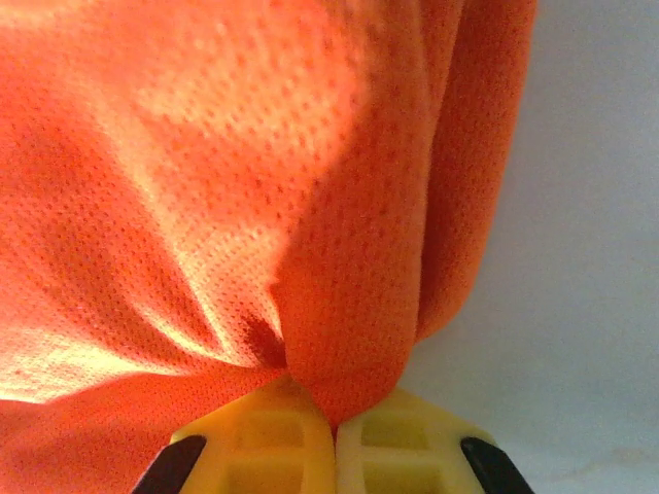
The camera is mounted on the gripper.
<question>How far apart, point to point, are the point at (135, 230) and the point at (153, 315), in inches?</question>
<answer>A string stretched from the point at (135, 230) to the point at (153, 315) would measure 0.9 in.</answer>
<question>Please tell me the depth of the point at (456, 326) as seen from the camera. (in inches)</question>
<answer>The camera depth at the point at (456, 326) is 3.1 in.</answer>
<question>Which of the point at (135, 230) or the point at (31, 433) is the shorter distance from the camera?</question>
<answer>When the point at (135, 230) and the point at (31, 433) are compared by distance to the camera, the closer is the point at (135, 230).</answer>
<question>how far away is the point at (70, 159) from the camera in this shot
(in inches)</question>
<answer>The camera sees the point at (70, 159) at a depth of 3.7 in.</answer>
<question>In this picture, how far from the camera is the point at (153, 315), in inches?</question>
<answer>The distance between the lens and the point at (153, 315) is 4.0 in.</answer>
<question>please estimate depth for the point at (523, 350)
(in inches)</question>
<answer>As far as I can tell, the point at (523, 350) is 2.9 in from the camera.</answer>
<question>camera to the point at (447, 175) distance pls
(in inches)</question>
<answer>The estimated depth of the point at (447, 175) from the camera is 3.0 in.</answer>
